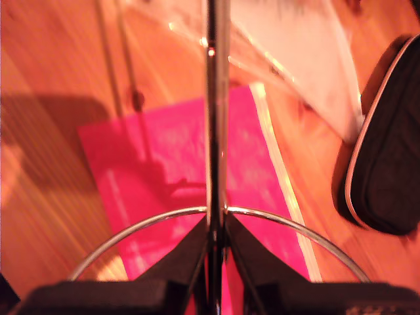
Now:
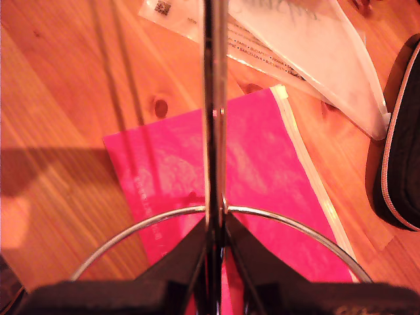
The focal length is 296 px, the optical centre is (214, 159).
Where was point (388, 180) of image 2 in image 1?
[353, 183]
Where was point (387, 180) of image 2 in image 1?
[351, 183]
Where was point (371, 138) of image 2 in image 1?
[343, 140]
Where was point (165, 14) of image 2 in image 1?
[148, 0]
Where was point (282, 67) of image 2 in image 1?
[263, 64]
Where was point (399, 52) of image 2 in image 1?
[384, 53]
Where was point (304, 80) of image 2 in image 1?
[283, 79]
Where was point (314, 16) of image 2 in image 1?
[301, 10]
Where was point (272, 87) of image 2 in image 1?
[251, 84]
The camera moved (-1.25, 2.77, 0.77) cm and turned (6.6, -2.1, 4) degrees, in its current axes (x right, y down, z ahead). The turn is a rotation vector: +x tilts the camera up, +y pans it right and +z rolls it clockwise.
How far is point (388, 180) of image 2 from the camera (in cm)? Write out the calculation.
Match in image 1: (353, 183)
Lens distortion: small
Corrected for the turn = (353, 183) rotated by (-6.6, 2.1, -4) degrees = (371, 208)
Shift in y = 208 − 180 = 28 px
Pixels from centre = 208 − 159 = 49 px
Depth = (focal length × move down − pixels from centre × move ahead) ÷ shift = (296 × 2.77 − 49 × 0.77) ÷ 28 = (819.92 − 37.73) ÷ 28 = 782.19 ÷ 28 = 27.9 cm
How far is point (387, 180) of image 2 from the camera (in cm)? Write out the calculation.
Match in image 1: (351, 183)
Lens distortion: small
Corrected for the turn = (351, 183) rotated by (-6.6, 2.1, -4) degrees = (369, 208)
Shift in y = 208 − 180 = 28 px
Pixels from centre = 208 − 159 = 49 px
Depth = (focal length × move down − pixels from centre × move ahead) ÷ shift = (296 × 2.77 − 49 × 0.77) ÷ 28 = (819.92 − 37.73) ÷ 28 = 782.19 ÷ 28 = 27.9 cm
